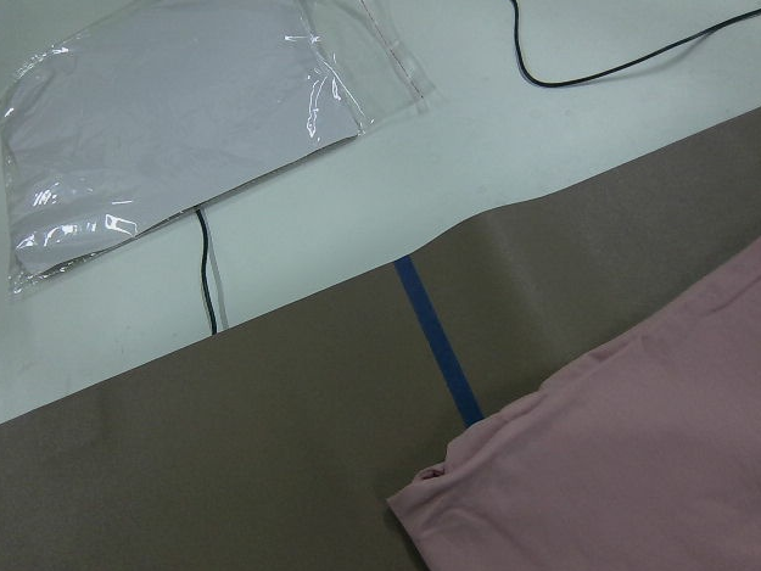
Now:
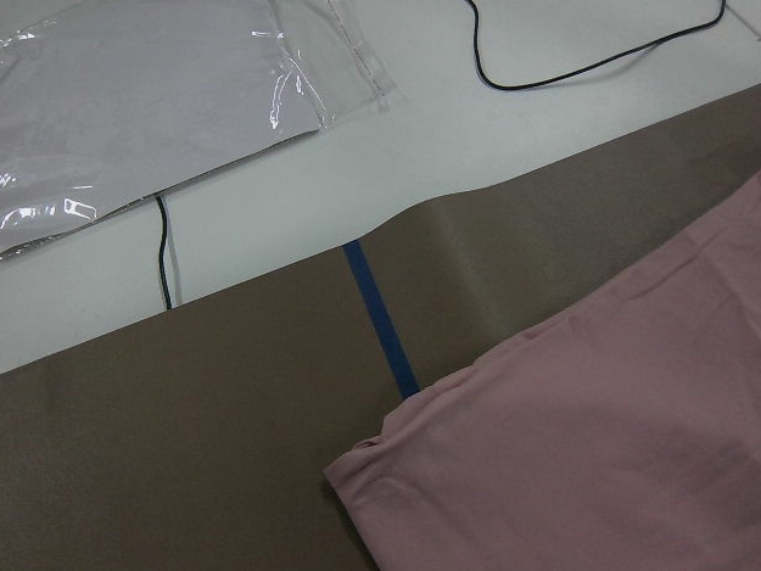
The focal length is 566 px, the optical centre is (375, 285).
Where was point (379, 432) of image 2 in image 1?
[442, 460]
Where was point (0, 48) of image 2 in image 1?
[35, 63]
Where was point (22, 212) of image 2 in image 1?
[64, 229]
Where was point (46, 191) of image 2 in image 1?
[87, 207]
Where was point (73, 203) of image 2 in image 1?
[114, 219]
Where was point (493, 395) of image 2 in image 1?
[562, 419]
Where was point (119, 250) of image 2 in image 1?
[162, 265]
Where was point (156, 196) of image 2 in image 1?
[196, 209]
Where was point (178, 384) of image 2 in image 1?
[232, 409]
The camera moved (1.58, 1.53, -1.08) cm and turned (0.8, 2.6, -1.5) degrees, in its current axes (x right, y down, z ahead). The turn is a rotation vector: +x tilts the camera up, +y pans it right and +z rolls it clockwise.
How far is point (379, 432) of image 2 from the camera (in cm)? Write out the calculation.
In image 1: (442, 460)
Lens distortion: small
With the camera's turn undone = (442, 460) rotated by (-0.8, -2.6, 1.5) degrees = (412, 469)
Parallax in y = 469 − 432 = 37 px
Pixels from centre = 469 − 285 = 184 px
Depth = (focal length × move down − pixels from centre × move ahead) / parallax = (566 × 1.53 − 184 × (-1.08)) / 37 = (865.98 − (-198.72)) / 37 = 1064.7 / 37 = 28.8 cm
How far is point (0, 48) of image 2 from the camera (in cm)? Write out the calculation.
In image 1: (35, 63)
Lens distortion: small
With the camera's turn undone = (35, 63) rotated by (-0.8, -2.6, 1.5) degrees = (7, 57)
Parallax in y = 57 − 48 = 9 px, too small to triangulate
Depth ≈ 64.0 cm
